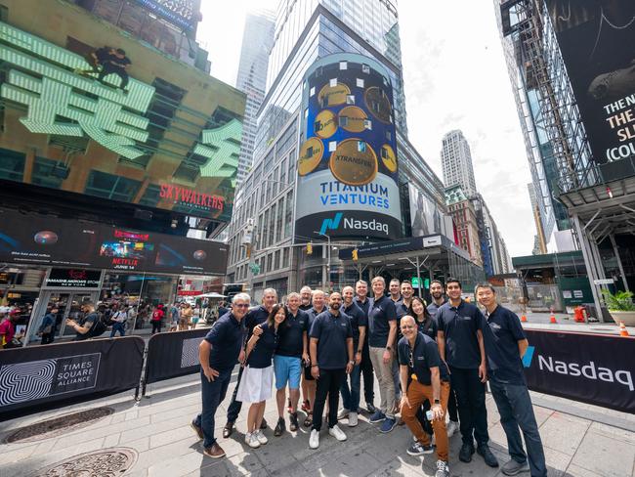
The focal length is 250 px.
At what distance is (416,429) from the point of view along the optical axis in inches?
143

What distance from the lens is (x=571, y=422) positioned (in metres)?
4.41

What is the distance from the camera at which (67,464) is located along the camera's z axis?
353 centimetres

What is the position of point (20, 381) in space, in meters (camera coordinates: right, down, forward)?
(-5.80, 2.79, 4.88)

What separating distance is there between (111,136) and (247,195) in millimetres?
49554

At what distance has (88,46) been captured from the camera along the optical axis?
14.7 metres

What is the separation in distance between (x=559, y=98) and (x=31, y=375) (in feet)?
141

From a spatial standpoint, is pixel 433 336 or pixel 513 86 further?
pixel 513 86

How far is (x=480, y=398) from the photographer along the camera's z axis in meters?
3.60

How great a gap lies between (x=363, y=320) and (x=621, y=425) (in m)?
4.47

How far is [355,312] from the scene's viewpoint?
5223 mm

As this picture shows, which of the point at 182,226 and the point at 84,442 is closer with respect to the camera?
the point at 84,442

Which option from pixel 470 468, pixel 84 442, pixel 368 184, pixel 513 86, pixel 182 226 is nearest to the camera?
pixel 470 468

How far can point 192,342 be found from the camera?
297 inches

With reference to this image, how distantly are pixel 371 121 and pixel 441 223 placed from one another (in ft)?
89.7

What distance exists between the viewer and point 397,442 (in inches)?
155

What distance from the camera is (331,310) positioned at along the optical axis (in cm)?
455

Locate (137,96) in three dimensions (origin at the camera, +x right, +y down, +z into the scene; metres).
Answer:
(-11.82, -9.32, 16.42)

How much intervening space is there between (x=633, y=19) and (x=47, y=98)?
34957mm

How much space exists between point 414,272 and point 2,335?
35478mm

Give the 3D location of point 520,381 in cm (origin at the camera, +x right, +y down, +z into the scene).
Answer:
(263, 185, 324)

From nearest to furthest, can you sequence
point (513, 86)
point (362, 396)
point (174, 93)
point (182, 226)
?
point (362, 396) < point (174, 93) < point (182, 226) < point (513, 86)

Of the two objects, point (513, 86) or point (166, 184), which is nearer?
point (166, 184)
